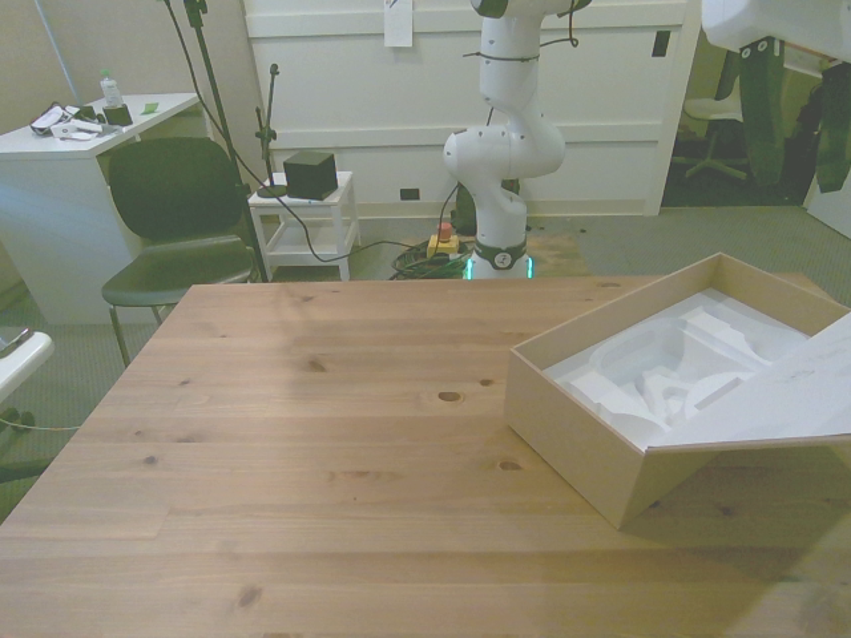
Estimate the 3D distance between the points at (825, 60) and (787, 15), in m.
0.090
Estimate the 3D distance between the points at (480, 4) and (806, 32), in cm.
55.0
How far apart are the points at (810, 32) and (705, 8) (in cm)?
8.0
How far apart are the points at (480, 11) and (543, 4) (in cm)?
9.8
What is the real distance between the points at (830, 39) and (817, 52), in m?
0.011
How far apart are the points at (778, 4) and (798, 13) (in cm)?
2.4
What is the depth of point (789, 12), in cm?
37.5
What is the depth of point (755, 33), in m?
0.374
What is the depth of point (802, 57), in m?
0.426
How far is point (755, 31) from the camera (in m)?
0.370
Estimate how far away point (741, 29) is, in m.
0.368
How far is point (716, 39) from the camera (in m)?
0.384
